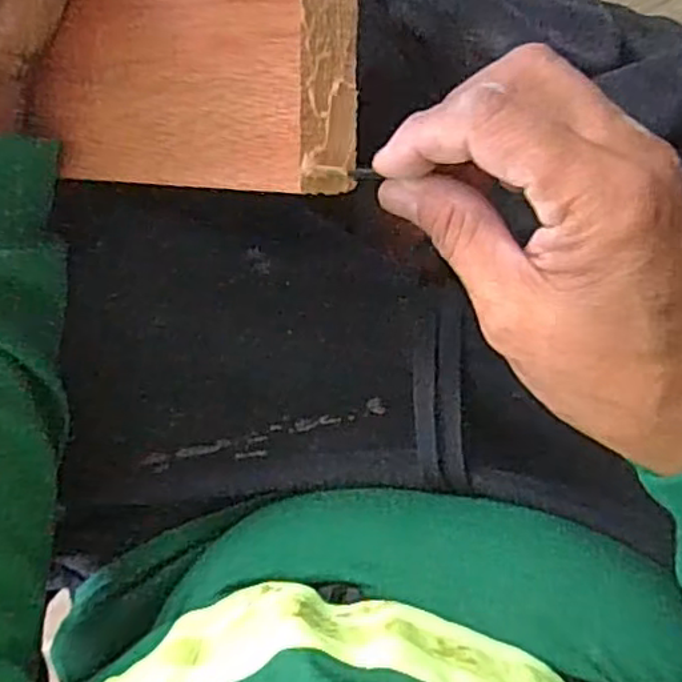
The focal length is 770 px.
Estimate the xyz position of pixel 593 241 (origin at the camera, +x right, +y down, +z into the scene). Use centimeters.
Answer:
(7.3, -2.9, 21.6)

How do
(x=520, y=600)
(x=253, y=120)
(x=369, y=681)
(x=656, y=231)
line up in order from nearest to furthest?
(x=656, y=231)
(x=369, y=681)
(x=253, y=120)
(x=520, y=600)

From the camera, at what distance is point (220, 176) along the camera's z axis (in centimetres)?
27.4

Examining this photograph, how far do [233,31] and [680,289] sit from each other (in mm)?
168

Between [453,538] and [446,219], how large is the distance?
12.6 centimetres

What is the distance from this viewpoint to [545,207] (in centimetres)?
22.4

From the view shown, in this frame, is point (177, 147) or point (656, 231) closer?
point (656, 231)

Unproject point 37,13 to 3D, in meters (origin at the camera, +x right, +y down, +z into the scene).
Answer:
(-0.103, -0.112, 0.262)

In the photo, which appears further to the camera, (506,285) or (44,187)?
(44,187)

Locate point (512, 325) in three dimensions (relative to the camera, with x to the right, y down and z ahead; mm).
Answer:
(55, -5, 246)

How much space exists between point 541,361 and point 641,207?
2.37 inches

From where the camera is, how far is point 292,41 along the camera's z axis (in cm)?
25.0

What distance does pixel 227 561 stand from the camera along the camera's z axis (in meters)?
0.341

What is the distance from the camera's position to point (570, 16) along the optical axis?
0.365 m

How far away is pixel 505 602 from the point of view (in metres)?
0.289

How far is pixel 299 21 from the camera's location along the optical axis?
247 millimetres

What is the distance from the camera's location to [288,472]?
1.163 feet

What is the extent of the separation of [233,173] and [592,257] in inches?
5.03

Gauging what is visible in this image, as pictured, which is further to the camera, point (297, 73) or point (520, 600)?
point (520, 600)

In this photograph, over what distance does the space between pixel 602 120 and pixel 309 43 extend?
0.326 ft

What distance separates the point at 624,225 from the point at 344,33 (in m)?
0.115

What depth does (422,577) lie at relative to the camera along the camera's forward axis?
0.297 metres

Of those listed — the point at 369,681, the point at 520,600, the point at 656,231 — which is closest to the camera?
the point at 656,231
